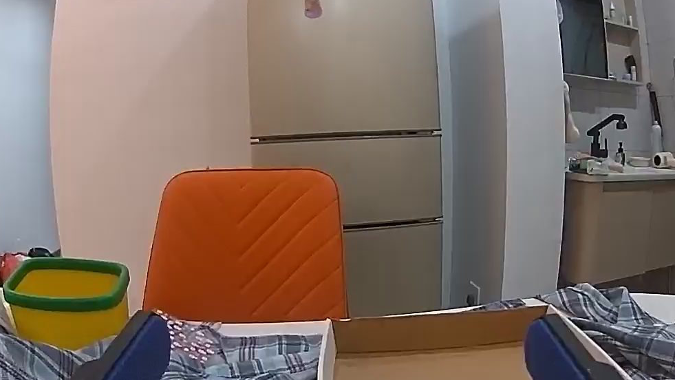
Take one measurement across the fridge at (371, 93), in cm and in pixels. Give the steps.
True size ≈ 51.0 cm
Opposite edges: (249, 98), (438, 91)
Apparent size = √((438 − 249)² + (98 − 91)²) = 189 px
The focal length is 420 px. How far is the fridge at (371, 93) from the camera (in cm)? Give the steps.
Depth = focal length × true size / apparent size = 420 × 51.0 / 189 = 113.3 cm
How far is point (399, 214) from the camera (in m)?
1.151
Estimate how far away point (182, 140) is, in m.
1.531
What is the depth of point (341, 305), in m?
0.652
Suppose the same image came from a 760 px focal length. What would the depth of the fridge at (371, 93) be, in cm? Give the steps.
Depth = focal length × true size / apparent size = 760 × 51.0 / 189 = 205.1 cm
